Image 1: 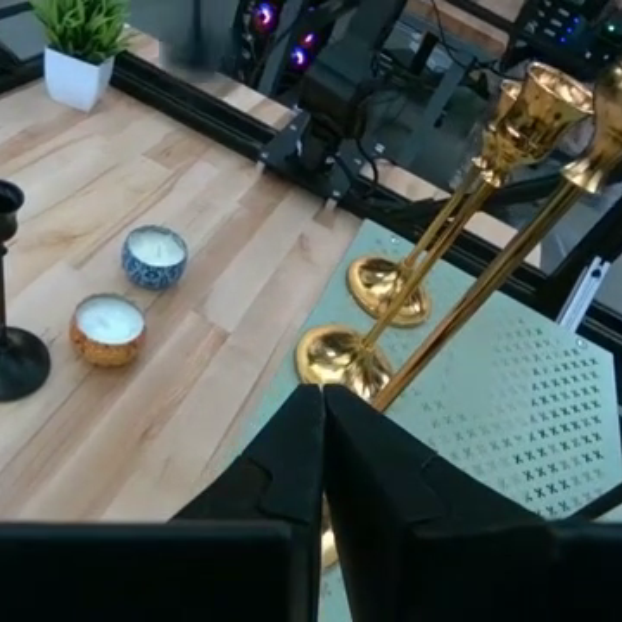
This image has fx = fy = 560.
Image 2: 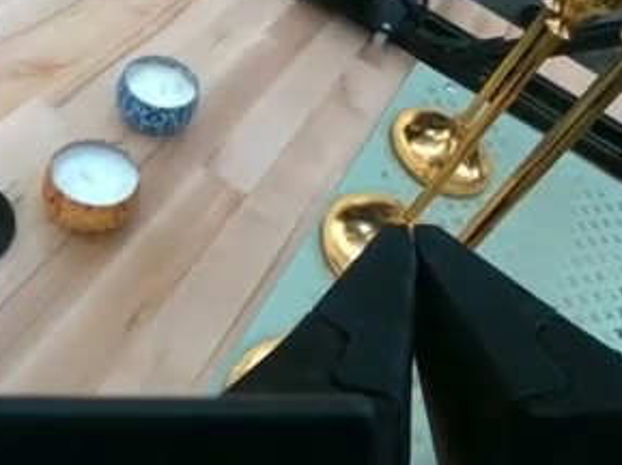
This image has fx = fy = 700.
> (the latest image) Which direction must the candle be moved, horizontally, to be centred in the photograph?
Right
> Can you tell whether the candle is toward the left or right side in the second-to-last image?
Left
